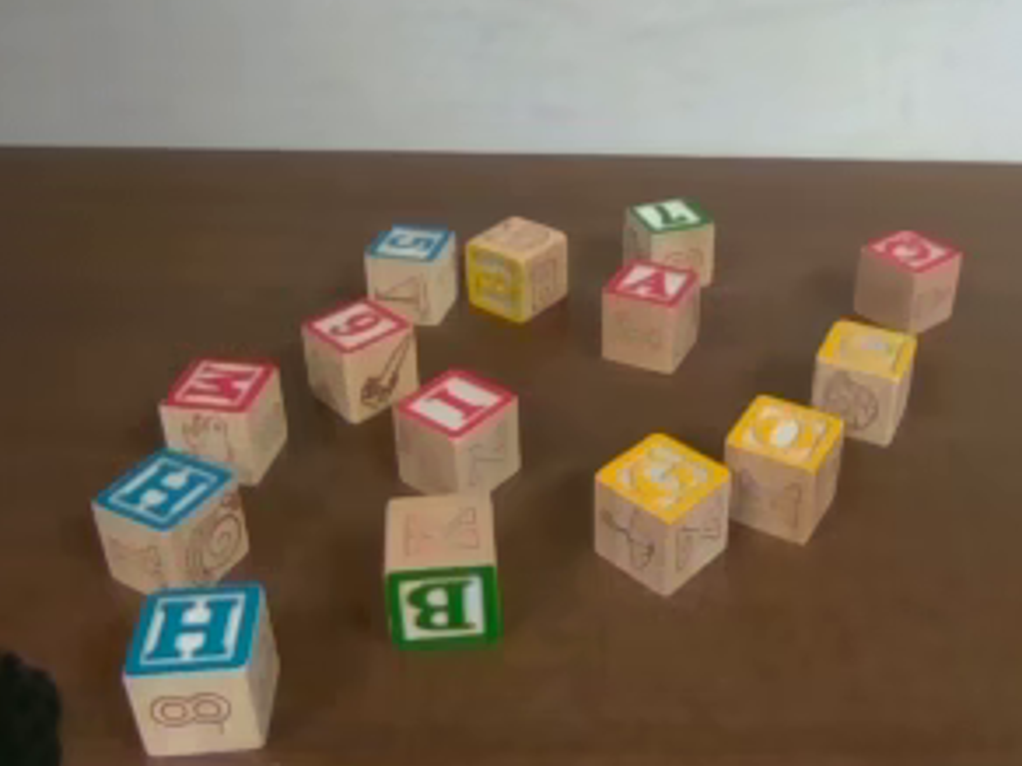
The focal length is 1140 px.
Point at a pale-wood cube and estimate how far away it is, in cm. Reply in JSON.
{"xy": [362, 372], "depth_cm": 40.4}
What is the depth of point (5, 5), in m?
0.595
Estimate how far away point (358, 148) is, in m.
0.633
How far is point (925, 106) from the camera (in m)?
0.613
